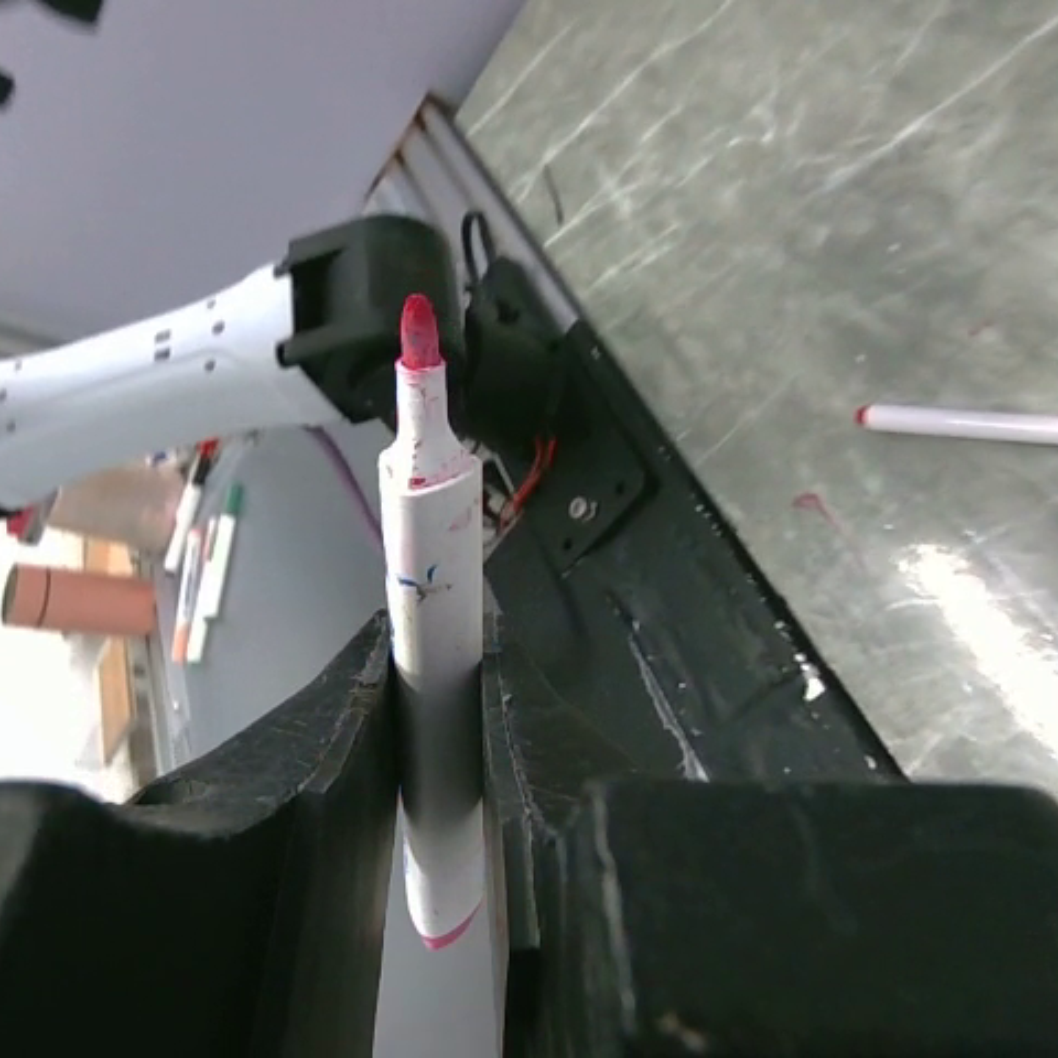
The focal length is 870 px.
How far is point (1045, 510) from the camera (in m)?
0.276
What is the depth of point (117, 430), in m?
0.409
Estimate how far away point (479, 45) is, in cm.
61.1
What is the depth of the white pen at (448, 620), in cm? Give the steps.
Real size ≈ 1.3 cm
Opposite edges: (390, 624), (482, 619)
Size in the image = √((482 - 390)² + (624 - 619)²) = 92 px
Distance from the camera = focal length · real size / size in the image = 870 · 1.3 / 92 = 12.3 cm
